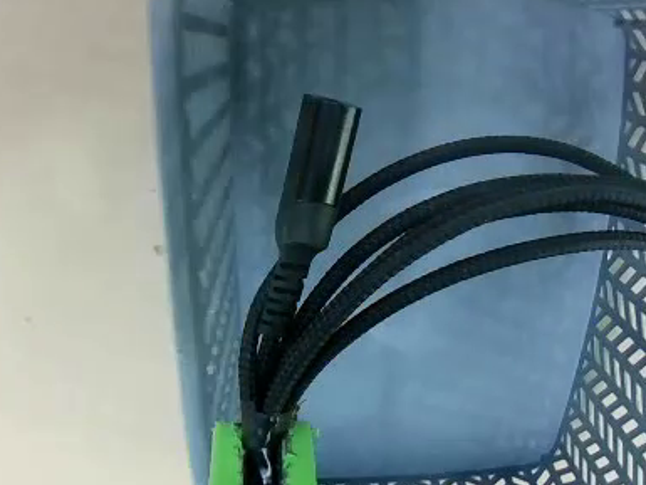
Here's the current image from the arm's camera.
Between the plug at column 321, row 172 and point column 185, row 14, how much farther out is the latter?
0.032 meters
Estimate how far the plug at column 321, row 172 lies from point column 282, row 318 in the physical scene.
0.033 meters
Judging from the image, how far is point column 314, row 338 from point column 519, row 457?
0.300 meters
